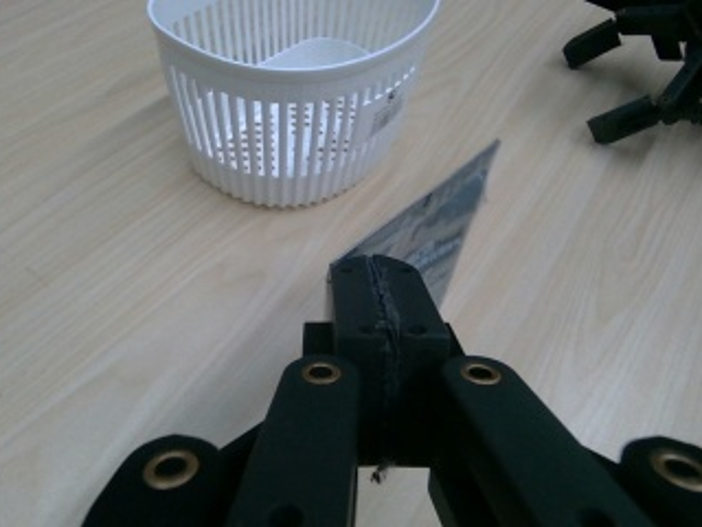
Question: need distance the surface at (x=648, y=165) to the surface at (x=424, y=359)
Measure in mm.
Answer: Best guess: 350 mm.

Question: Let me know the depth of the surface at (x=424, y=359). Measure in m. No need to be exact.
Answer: It's about 0.08 m away.

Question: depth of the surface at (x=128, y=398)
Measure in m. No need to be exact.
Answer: Depth: 0.22 m.

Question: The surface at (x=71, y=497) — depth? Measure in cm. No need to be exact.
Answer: It's 19 cm away.

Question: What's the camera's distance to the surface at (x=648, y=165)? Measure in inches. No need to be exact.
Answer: Estimated at 14 in.

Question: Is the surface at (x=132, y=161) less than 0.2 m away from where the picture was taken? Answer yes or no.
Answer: No.

